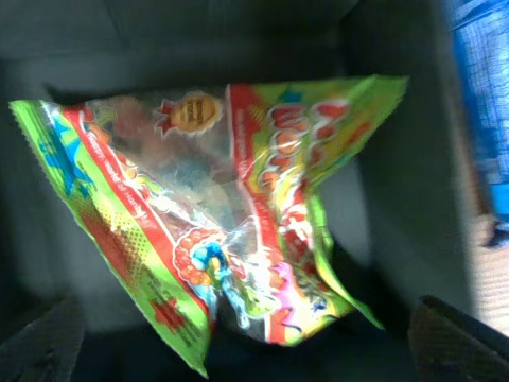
| gap fingertips the green packet @ [218, 212] | 2.7 inches |
